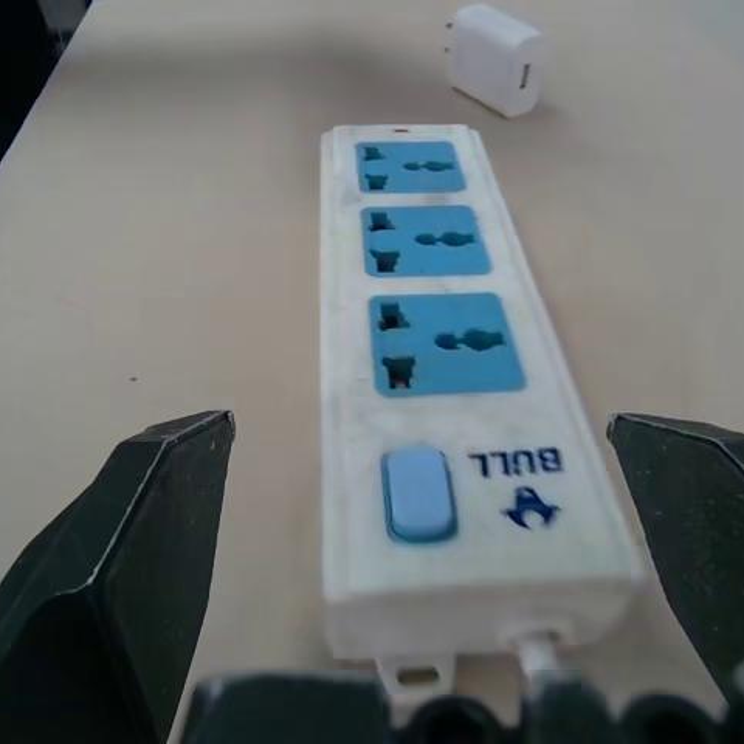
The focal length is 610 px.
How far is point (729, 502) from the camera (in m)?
0.073
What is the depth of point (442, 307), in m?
0.151
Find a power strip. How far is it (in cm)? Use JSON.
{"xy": [478, 538], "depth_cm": 10.6}
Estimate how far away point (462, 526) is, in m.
0.107
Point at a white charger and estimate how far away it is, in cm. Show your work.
Location: (498, 53)
Edge pixels: (452, 39), (541, 82)
Apparent span = √((541 - 452)² + (82 - 39)²) = 99 px
Real span ≈ 4.7 cm
Depth = focal length · real span / apparent span = 610 · 4.7 / 99 = 29.0 cm
